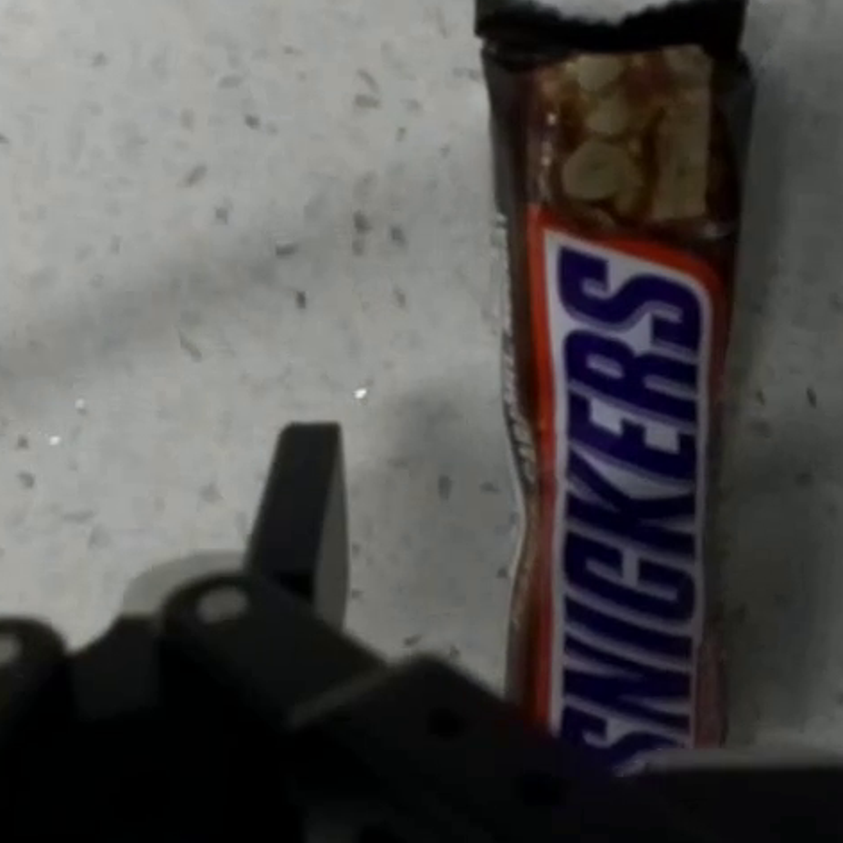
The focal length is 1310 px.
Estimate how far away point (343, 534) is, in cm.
14.8
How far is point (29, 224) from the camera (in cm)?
19.1
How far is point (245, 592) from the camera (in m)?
0.117
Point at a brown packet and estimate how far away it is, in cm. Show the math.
Location: (624, 95)
Endpoints: (503, 381), (723, 370)
Apparent span = √((723 - 503)² + (381 - 370)²) = 220 px
Physical span ≈ 2.9 cm
Depth = focal length × physical span / apparent span = 1310 × 2.9 / 220 = 17.3 cm
